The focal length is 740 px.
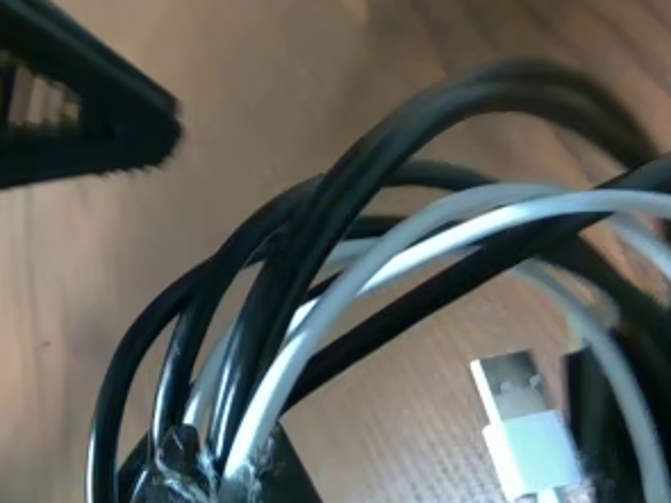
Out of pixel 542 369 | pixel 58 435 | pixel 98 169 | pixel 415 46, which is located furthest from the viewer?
pixel 58 435

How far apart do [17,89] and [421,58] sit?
0.156m

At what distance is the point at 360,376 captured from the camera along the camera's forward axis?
0.821 ft

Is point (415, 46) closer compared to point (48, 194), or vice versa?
point (415, 46)

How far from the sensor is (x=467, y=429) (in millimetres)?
220

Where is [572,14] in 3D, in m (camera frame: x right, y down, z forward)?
(0.071, -0.073, 0.240)

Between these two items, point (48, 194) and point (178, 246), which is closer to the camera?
point (178, 246)

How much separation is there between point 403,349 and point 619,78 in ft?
0.332

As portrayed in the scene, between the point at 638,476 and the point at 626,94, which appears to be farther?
the point at 626,94

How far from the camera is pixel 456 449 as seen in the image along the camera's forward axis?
22.1 centimetres

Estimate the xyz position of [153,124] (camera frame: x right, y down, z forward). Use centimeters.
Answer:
(-4.6, -3.2, 18.2)

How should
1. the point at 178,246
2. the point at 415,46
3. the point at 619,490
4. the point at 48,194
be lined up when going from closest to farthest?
the point at 619,490 < the point at 415,46 < the point at 178,246 < the point at 48,194

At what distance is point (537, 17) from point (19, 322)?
0.336 meters

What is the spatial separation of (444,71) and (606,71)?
0.057m

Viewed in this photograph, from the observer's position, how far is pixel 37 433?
37.8cm

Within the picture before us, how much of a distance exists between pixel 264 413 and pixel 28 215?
42.5 cm

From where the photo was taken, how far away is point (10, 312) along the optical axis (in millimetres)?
442

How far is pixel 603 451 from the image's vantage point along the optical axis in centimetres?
14.2

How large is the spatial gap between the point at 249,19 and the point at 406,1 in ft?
0.321

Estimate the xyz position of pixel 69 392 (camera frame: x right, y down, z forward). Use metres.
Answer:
(-0.137, 0.073, 0.366)

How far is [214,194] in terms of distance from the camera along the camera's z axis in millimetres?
334

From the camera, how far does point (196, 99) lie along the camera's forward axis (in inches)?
14.52

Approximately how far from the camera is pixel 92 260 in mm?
392
